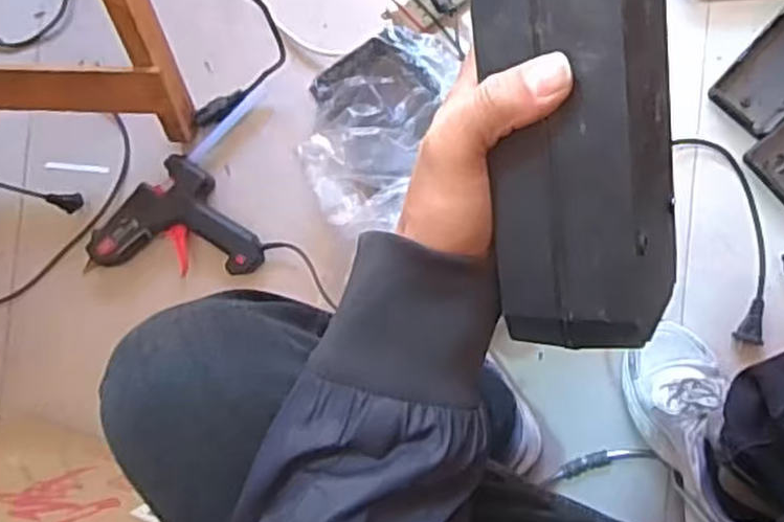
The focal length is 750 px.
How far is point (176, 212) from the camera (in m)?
0.879
